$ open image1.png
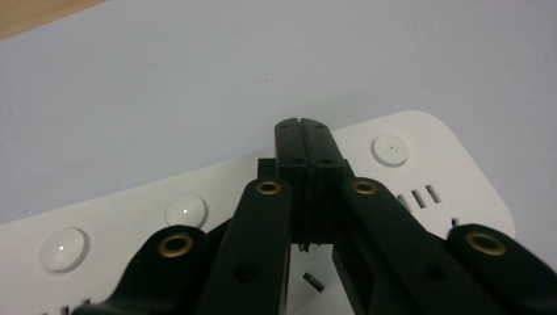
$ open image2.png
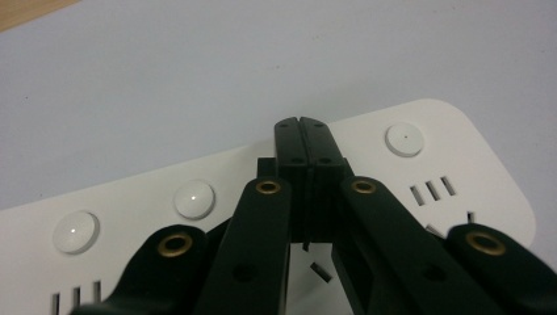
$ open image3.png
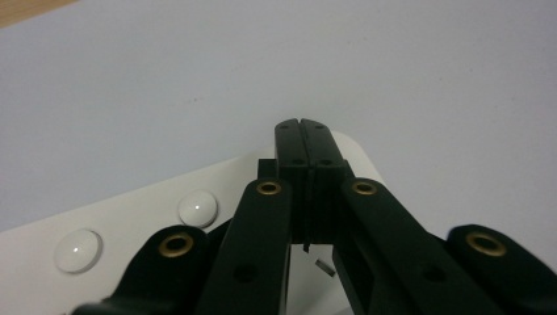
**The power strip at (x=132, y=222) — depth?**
The depth is 10.4 cm.

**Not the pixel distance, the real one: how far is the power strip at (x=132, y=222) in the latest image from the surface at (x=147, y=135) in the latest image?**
Somewhere around 6.9 cm.

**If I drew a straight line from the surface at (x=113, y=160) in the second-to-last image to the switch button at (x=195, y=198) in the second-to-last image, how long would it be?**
roughly 7.2 cm

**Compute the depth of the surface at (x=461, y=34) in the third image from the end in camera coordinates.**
Maybe 20.3 cm.

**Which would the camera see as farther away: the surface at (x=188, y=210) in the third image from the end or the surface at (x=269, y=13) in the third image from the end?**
The surface at (x=269, y=13) in the third image from the end is the farther one.

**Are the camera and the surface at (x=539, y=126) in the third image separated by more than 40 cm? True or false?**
False.

